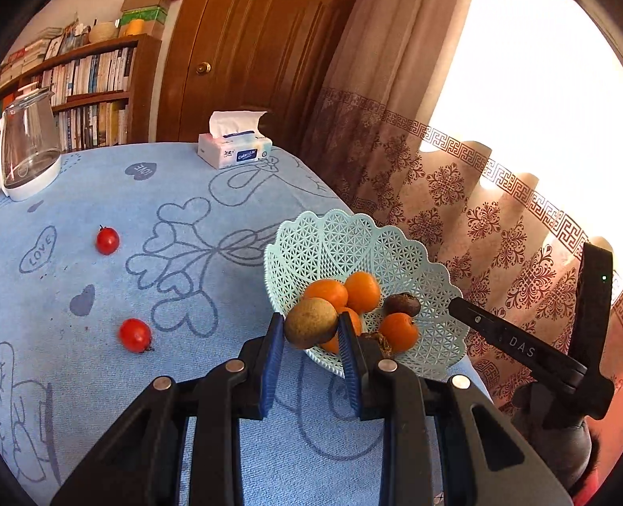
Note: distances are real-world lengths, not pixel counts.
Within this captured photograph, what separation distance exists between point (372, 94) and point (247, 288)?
2.881 feet

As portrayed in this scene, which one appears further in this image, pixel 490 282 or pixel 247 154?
pixel 490 282

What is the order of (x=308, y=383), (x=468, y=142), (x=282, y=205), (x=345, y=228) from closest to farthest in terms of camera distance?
(x=308, y=383) → (x=345, y=228) → (x=282, y=205) → (x=468, y=142)

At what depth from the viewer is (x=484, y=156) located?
528 mm

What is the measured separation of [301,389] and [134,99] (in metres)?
1.163

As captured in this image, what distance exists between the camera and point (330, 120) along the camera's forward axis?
89.8cm

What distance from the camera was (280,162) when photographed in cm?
49.7

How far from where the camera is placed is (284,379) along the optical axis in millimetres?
176

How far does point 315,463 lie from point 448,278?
236 mm

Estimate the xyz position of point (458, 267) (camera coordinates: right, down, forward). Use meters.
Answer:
(0.410, 0.040, 0.596)

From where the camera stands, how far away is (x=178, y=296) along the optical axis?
20.2 cm

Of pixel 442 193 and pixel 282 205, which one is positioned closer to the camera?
pixel 282 205

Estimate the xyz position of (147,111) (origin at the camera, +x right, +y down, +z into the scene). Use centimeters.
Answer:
(-78.9, -69.0, 83.9)

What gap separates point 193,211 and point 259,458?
0.289 m

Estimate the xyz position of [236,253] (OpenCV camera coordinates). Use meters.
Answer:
(-0.084, 0.000, 0.267)

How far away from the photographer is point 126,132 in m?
0.749

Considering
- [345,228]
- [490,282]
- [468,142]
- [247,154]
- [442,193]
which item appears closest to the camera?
[345,228]

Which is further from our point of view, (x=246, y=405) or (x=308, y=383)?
(x=308, y=383)

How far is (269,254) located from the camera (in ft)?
0.675

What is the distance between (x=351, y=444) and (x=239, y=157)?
463mm

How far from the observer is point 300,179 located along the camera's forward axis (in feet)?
1.501

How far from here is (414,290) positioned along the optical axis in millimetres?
278

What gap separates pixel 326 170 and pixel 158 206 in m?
0.792
